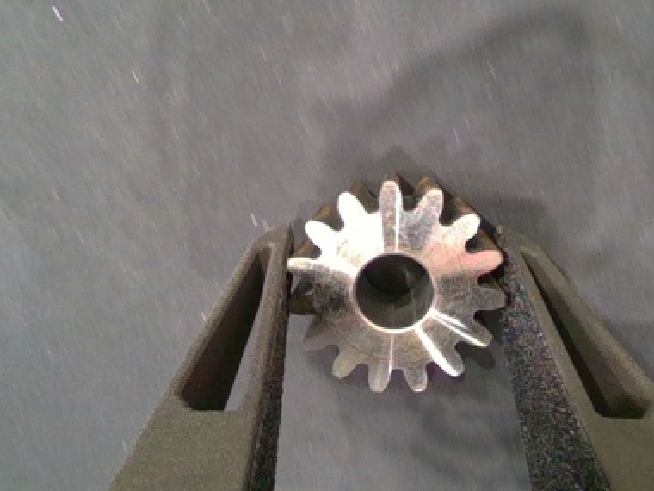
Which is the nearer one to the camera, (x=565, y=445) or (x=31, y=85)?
(x=565, y=445)

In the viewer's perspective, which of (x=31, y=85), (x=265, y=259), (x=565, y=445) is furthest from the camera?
(x=31, y=85)

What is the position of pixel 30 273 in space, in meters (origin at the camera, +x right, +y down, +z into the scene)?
(-0.076, 0.007, 0.144)

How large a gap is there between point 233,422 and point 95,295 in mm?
84

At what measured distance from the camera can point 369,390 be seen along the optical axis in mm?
139

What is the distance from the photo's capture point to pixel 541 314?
93 mm

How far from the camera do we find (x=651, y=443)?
2.77 inches

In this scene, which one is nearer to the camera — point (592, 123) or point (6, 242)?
point (592, 123)

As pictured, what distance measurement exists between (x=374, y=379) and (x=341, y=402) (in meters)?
0.027

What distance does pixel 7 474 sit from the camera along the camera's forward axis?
15.9 cm

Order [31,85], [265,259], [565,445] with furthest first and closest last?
[31,85], [265,259], [565,445]

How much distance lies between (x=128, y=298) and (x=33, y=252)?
1.05 inches

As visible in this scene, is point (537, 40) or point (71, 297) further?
point (71, 297)

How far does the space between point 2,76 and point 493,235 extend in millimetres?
120

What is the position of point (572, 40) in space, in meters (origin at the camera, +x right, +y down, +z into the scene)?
(0.052, -0.043, 0.117)

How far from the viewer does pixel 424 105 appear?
0.403 feet

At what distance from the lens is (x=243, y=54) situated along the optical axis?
0.126m

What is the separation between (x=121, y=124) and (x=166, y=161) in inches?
0.52

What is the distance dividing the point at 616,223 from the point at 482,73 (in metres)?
0.045

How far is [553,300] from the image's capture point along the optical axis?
3.90 inches

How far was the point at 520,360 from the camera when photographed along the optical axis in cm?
10.1

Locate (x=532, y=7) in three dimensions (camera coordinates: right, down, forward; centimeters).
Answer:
(4.3, -5.0, 11.6)

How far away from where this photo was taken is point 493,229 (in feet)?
0.410
